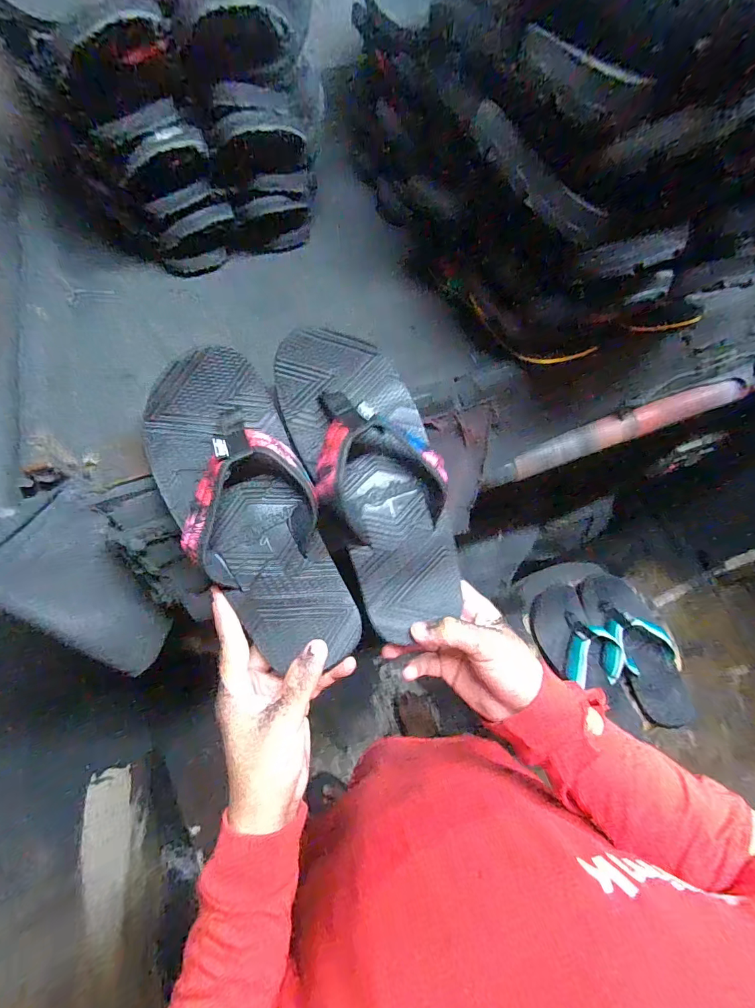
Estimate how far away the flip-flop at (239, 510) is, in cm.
32.5
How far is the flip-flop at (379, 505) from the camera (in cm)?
33.6
